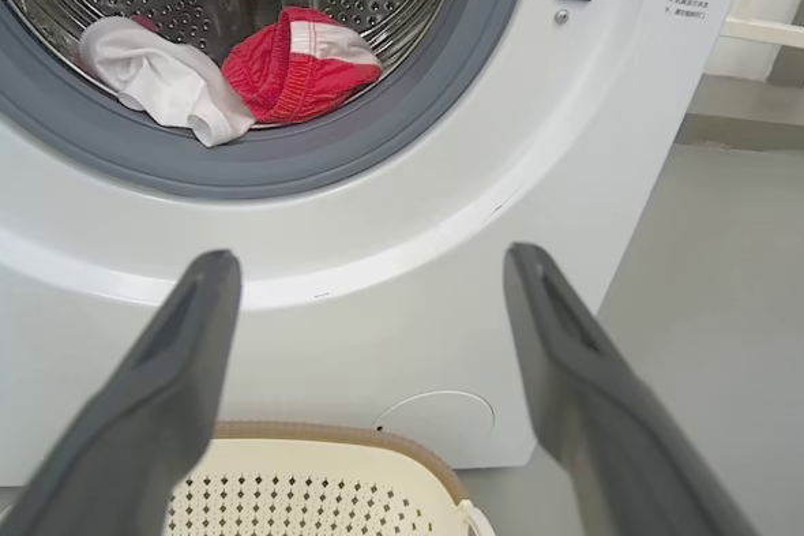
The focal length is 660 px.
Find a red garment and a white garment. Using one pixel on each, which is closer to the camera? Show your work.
Red garment: pixel (299, 64), depth ≈ 46.0 cm
White garment: pixel (153, 71), depth ≈ 41.5 cm
Depths: 41.5 < 46.0
Closer: white garment
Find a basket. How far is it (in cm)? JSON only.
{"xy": [322, 514], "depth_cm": 52.1}
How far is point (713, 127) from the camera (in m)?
1.379
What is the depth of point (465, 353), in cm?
50.5
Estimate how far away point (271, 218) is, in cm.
45.0
